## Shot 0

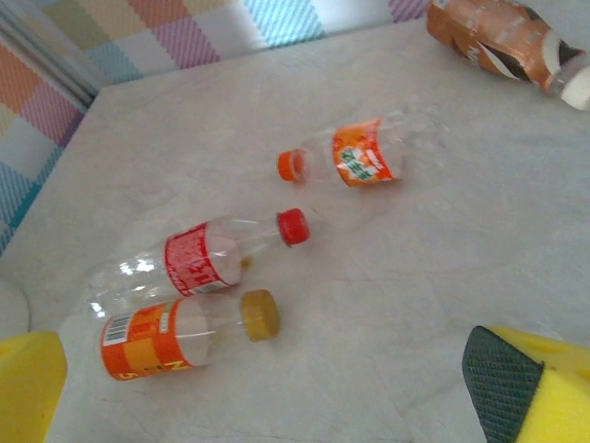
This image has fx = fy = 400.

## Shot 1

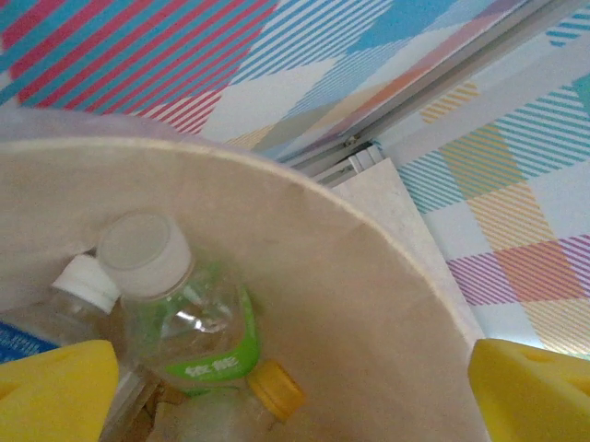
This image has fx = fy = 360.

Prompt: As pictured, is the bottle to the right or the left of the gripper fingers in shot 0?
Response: Right.

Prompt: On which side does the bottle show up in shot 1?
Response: Left.

